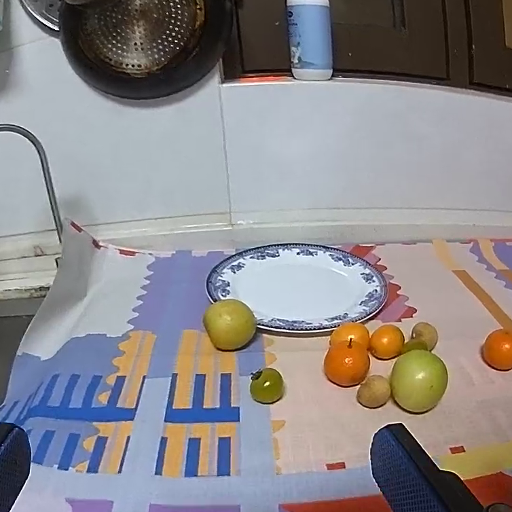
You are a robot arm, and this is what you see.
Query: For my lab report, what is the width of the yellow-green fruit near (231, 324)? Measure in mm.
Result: Maybe 48 millimetres.
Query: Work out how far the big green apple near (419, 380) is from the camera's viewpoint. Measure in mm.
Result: The big green apple near (419, 380) sits about 288 millimetres away.
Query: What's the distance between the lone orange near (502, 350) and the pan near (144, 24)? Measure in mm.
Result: Roughly 530 millimetres.
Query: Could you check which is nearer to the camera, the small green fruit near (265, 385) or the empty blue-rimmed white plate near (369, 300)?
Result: It looks like the small green fruit is nearer.
